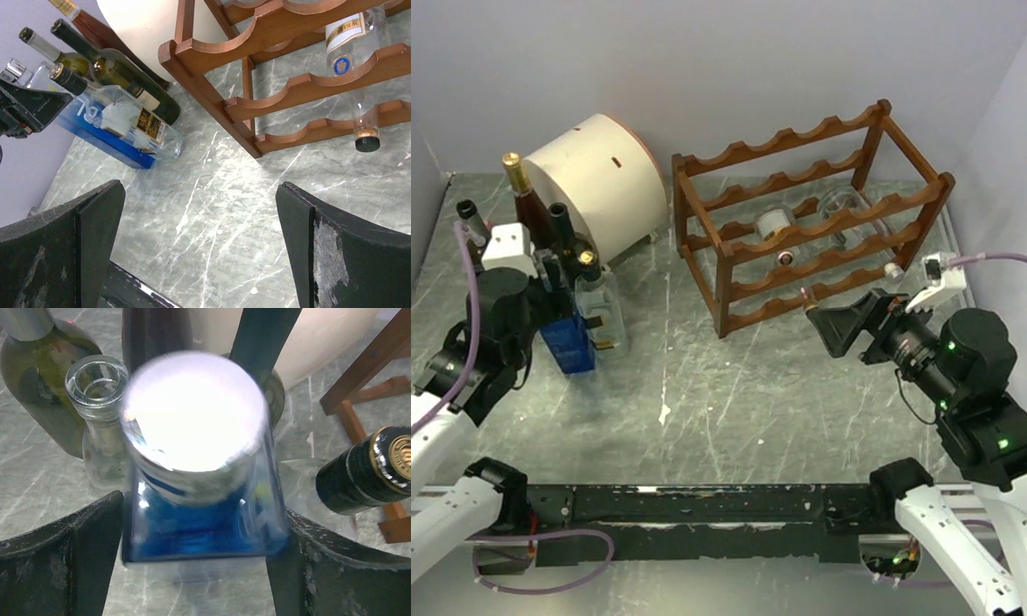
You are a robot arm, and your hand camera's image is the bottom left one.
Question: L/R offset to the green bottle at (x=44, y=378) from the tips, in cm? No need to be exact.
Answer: 10 cm left

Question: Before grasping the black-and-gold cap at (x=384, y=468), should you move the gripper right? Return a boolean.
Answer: True

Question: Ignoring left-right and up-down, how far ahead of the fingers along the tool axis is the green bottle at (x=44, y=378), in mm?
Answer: 82 mm

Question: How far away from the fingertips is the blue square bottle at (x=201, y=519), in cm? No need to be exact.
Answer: 3 cm

